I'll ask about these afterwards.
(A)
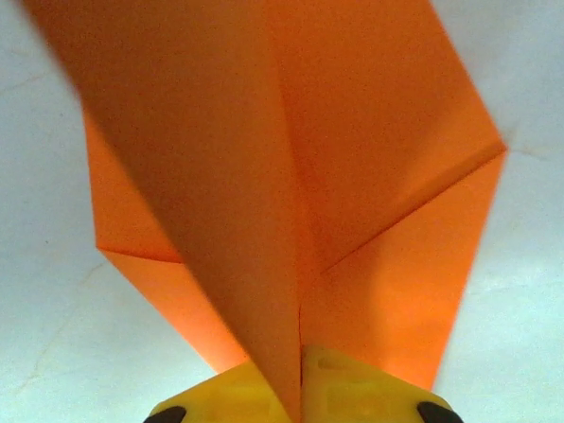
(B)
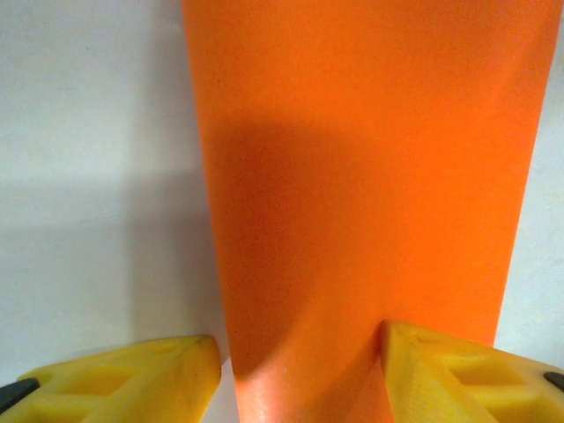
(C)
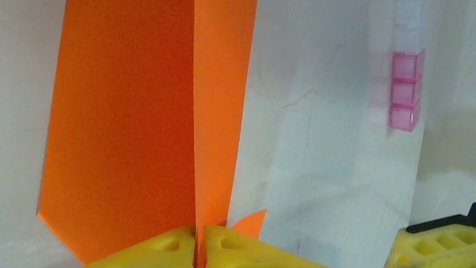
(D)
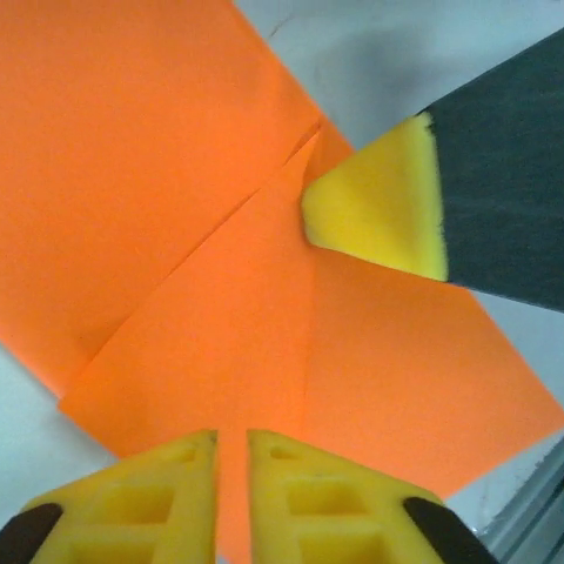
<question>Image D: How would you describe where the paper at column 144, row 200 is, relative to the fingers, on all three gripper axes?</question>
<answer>0.02 m left; 0.04 m up; 0.05 m forward</answer>
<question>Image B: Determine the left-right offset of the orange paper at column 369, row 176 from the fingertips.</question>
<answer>0.02 m right</answer>
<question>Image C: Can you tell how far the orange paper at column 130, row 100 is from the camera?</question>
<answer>Approximately 0.13 m</answer>
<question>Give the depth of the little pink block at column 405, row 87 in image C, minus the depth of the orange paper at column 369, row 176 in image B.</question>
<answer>0.30 m</answer>
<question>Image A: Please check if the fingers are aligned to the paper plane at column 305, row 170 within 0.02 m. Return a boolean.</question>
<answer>False</answer>
